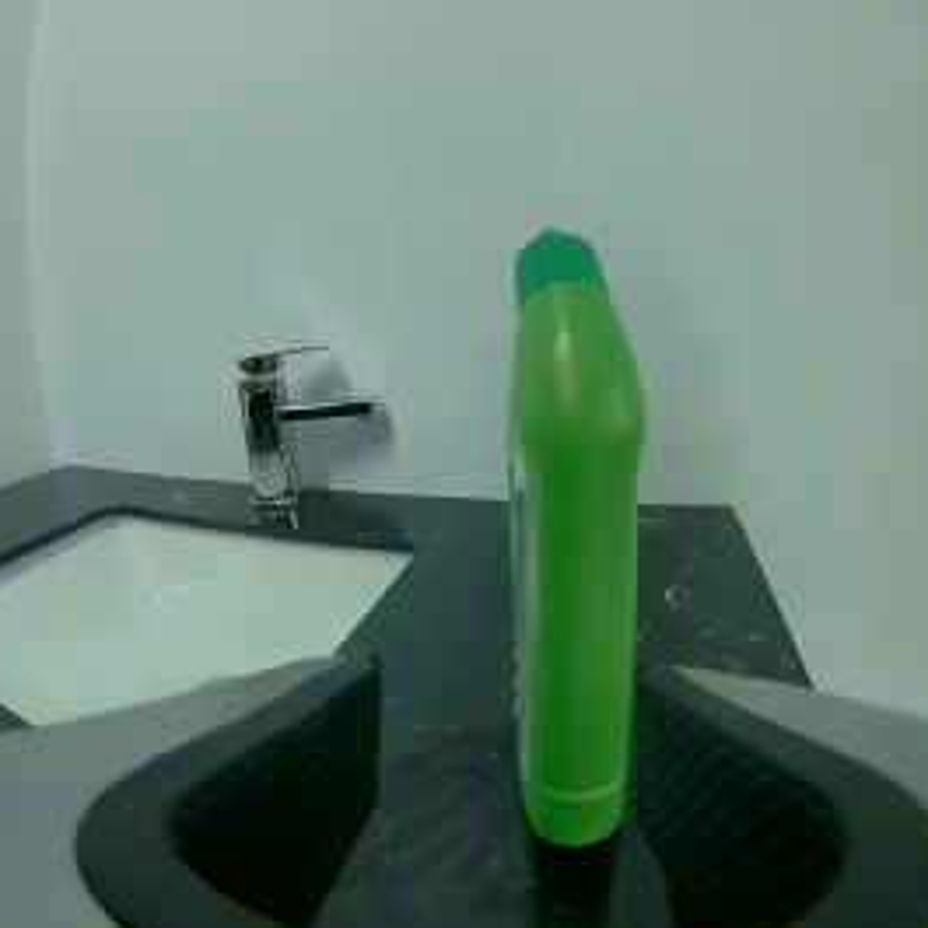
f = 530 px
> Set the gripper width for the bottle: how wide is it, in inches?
1.4 inches
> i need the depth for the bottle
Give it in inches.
5.9 inches
